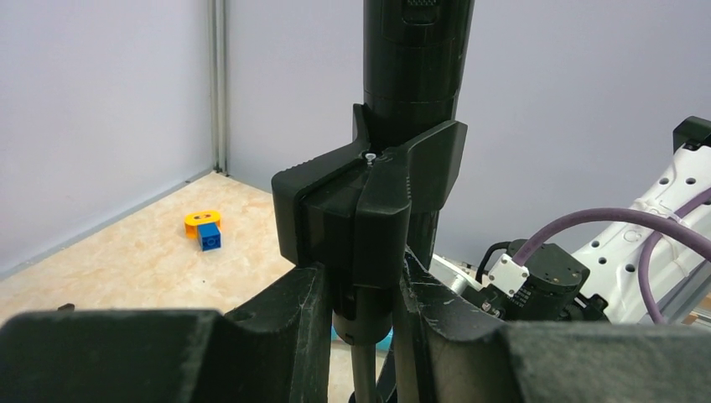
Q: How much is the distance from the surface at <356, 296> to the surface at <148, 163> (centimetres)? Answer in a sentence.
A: The estimated distance from the surface at <148, 163> to the surface at <356, 296> is 75.6 cm.
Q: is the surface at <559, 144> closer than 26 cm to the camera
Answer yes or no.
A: no
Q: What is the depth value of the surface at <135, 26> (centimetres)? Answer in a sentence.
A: The z-distance from the camera to the surface at <135, 26> is 60.7 cm.
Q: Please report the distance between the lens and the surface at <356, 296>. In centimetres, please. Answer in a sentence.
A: From the lens, the surface at <356, 296> is about 11.5 cm away.
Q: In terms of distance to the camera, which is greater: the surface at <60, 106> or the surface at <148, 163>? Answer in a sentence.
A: Looking at the surface at <60, 106> and the surface at <148, 163>, the one further back is the surface at <148, 163>.
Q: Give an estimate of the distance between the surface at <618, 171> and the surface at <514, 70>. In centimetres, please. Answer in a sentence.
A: Taking depth into account, the surface at <618, 171> and the surface at <514, 70> are 25.2 cm apart.
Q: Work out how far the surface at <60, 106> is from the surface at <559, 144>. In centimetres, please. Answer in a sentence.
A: The surface at <60, 106> and the surface at <559, 144> sit about 81.3 cm from each other.
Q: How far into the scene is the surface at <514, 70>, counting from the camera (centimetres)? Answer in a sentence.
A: The z-distance from the camera to the surface at <514, 70> is 61.4 cm.
